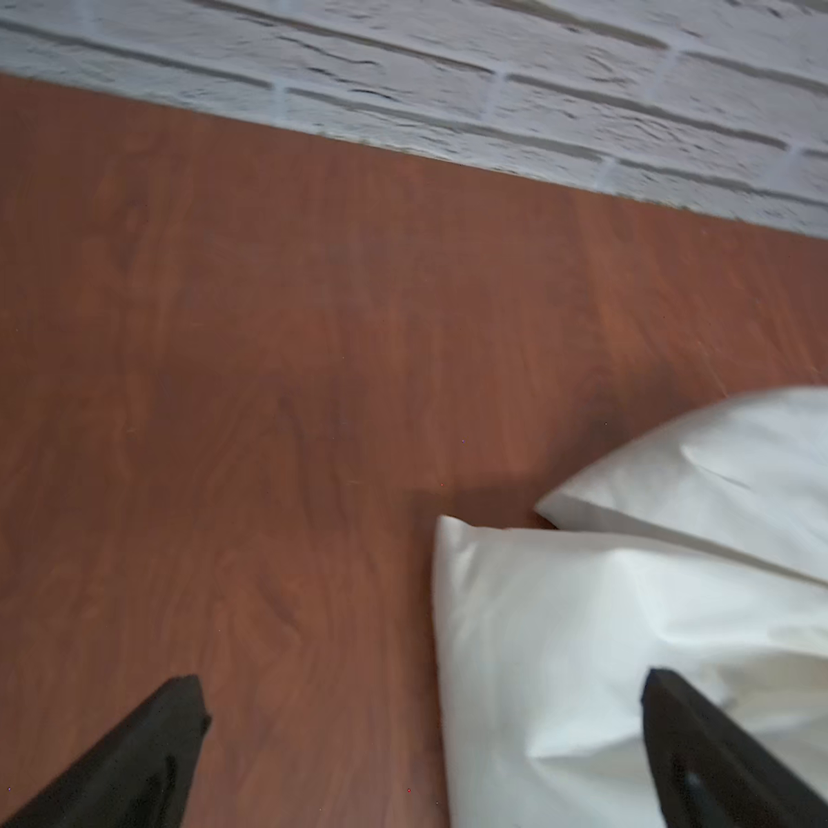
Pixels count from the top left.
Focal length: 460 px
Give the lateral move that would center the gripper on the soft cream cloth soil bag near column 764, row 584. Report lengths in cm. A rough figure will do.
right: 17
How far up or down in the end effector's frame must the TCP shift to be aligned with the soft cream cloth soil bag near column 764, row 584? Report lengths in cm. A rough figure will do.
down: 8
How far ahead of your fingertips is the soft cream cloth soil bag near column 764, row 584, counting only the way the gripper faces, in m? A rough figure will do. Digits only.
0.11
